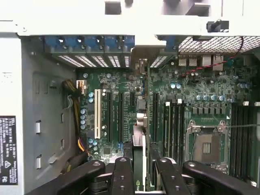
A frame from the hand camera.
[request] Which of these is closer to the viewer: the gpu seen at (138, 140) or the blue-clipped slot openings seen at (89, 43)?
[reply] gpu
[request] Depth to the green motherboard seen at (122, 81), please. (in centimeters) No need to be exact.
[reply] 29
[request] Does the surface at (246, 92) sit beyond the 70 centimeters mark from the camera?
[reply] No.
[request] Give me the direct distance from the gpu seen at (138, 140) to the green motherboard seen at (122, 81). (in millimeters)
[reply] 163
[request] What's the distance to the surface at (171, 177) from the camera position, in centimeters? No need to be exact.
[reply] 8
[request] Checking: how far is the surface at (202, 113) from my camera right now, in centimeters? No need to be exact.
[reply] 29
